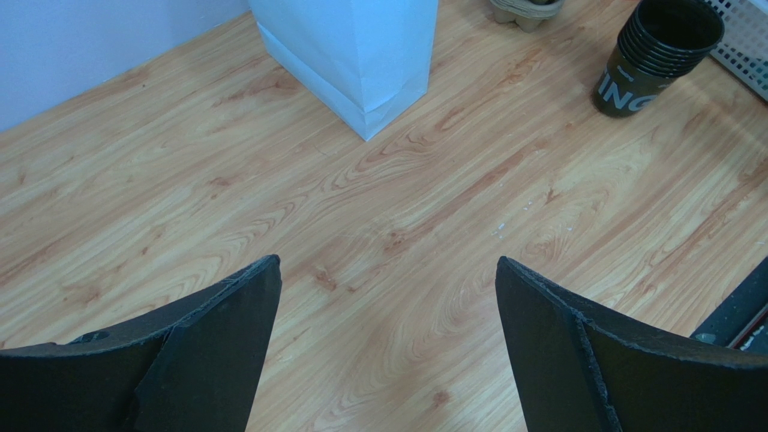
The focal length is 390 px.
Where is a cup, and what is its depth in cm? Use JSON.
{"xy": [673, 30], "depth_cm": 44.3}
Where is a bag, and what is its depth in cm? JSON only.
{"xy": [350, 45], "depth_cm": 36.1}
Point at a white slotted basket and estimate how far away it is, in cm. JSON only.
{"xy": [740, 51], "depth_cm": 50.9}
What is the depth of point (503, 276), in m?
0.139
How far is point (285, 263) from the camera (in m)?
0.436
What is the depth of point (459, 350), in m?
0.400
